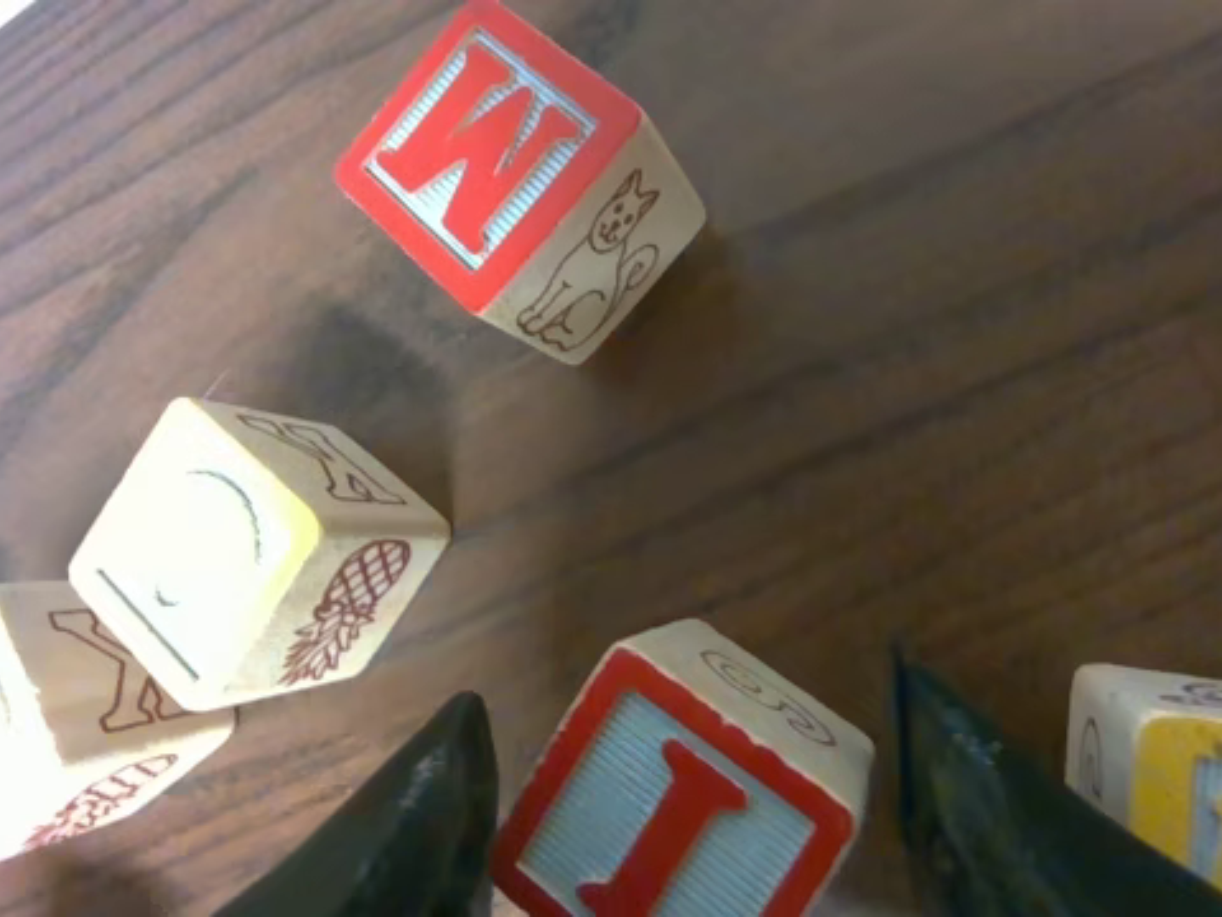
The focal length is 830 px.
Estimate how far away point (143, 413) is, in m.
0.145
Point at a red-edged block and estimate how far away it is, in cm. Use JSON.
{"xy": [500, 156], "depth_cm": 9.5}
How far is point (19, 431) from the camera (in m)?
0.153
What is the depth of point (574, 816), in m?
0.084
